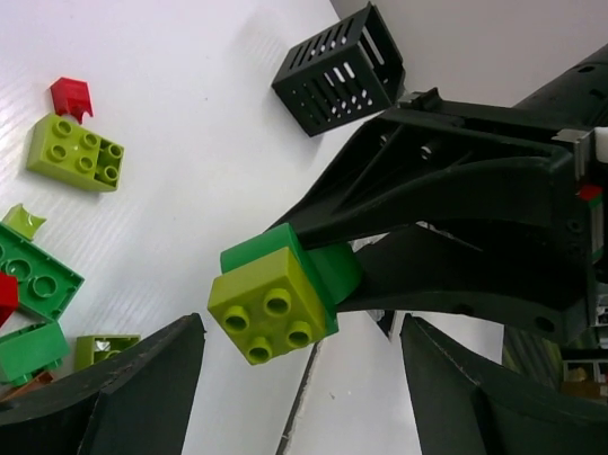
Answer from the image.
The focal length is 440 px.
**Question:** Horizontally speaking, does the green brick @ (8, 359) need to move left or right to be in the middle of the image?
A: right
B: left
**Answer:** A

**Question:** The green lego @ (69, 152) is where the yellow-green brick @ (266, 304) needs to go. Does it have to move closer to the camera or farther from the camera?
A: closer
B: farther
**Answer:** B

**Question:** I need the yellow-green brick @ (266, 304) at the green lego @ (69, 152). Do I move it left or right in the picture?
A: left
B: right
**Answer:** A

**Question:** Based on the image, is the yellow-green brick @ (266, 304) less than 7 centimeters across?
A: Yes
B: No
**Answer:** A

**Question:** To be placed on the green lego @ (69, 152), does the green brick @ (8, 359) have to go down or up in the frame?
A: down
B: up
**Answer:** B

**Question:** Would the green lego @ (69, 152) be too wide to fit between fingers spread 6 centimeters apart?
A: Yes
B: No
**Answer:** B

